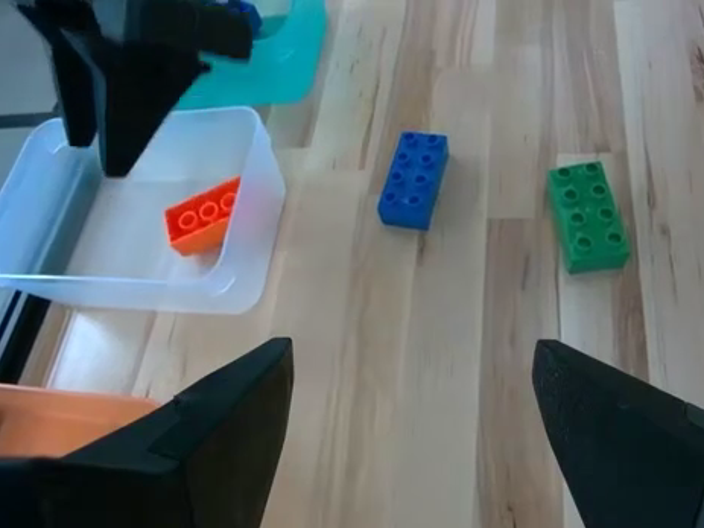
- The green block at (587, 216) sits on which side of the fingers, left or right?
- Confirmed: right.
- Under 0.1 m from my fingertips to the blue block at (414, 180)? Return a boolean.
- false
- Would the green block at (587, 216) remain out ahead of the end effector after it moves 0.25 m forward? Return a boolean.
- false
